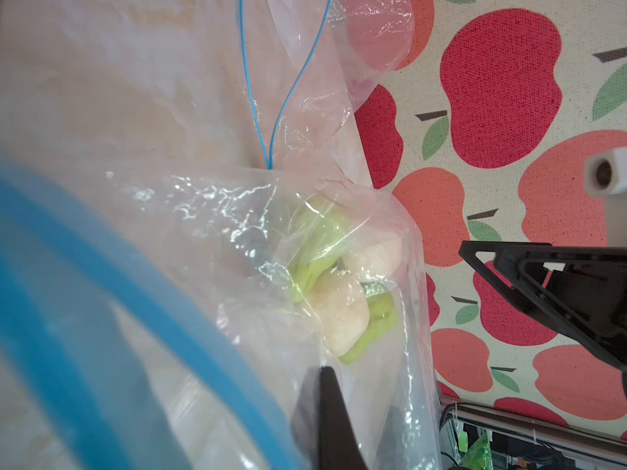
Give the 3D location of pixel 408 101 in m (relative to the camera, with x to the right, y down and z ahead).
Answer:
(0.151, -0.200, 0.413)

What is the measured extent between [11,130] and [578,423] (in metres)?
0.874

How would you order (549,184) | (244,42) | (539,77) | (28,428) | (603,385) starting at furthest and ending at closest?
(603,385) > (549,184) > (539,77) > (244,42) > (28,428)

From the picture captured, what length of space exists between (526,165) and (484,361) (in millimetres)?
405

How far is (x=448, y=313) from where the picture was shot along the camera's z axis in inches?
21.85

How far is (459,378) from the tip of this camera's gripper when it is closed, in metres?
0.690

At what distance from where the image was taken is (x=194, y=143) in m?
0.189

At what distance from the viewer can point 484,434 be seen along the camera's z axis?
2.391 ft

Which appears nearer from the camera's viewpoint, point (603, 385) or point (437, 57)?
point (437, 57)

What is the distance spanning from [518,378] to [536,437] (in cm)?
13.1

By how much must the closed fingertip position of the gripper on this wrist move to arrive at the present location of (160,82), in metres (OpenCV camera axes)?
(-0.103, -0.143, 0.077)

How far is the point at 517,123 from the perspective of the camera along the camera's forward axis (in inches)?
13.97

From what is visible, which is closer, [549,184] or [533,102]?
[533,102]

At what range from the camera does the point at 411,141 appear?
43.7 cm

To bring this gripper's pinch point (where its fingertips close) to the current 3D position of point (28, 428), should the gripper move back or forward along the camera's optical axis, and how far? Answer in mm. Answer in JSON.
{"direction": "forward", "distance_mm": 23}

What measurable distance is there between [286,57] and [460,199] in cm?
34.2

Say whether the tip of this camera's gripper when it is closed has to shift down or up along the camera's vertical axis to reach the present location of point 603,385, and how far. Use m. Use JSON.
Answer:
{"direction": "down", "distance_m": 0.203}

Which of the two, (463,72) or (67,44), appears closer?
(67,44)

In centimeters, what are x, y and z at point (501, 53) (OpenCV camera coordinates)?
(24.5, -22.2, 33.2)

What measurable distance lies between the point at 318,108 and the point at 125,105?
0.714 feet

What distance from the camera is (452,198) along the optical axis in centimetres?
44.3

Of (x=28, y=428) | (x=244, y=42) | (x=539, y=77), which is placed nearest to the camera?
(x=28, y=428)

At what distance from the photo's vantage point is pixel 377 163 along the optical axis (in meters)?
0.485

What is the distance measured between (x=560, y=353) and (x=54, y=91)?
0.722m

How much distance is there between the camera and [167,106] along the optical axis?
17.6 centimetres

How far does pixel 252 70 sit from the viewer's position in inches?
9.40

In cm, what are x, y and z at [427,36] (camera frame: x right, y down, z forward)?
(16.2, -26.5, 36.5)
